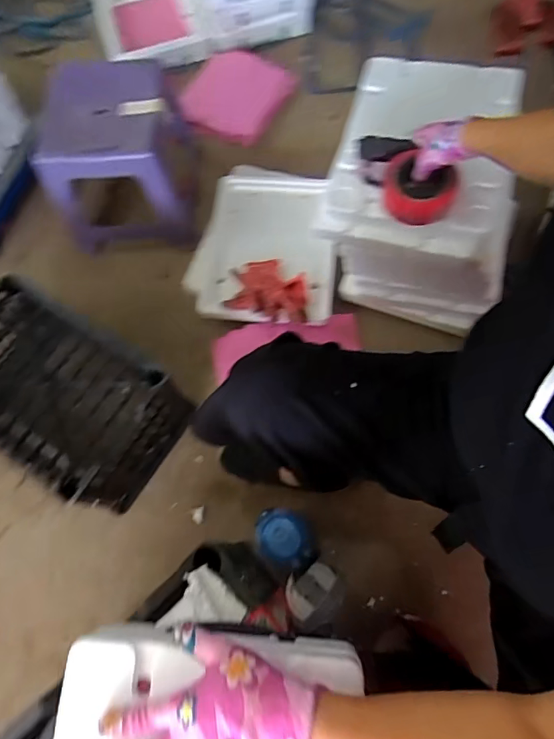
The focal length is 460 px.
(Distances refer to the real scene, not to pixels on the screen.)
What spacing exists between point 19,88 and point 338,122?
3.074 ft

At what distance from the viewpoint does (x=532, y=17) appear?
1.233 m

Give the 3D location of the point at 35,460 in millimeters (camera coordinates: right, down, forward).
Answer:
(-367, 139, 705)

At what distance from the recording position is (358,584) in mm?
794

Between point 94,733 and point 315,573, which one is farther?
point 315,573

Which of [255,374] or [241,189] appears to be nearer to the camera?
[255,374]

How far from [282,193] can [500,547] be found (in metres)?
0.881

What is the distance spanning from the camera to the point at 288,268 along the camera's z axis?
993 mm

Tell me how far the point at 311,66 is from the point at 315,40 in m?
0.087

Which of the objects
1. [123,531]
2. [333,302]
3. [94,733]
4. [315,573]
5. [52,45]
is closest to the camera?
[94,733]

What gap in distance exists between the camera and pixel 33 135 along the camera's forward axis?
3.824 ft

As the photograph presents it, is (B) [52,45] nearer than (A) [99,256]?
No

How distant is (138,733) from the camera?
379 millimetres

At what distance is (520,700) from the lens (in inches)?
13.14

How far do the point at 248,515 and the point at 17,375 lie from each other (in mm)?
467

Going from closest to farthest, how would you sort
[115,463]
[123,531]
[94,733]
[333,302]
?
[94,733] < [115,463] < [123,531] < [333,302]

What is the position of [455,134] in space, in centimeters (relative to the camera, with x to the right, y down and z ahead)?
(23.2, -30.5, 60.4)

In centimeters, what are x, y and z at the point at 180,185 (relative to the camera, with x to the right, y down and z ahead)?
(-21.0, -40.2, 101.5)

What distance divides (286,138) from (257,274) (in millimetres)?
467

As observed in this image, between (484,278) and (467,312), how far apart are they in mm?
107

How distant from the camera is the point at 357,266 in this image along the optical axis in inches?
34.15

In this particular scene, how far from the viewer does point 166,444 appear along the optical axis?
34.10 inches

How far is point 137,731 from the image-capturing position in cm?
37.9
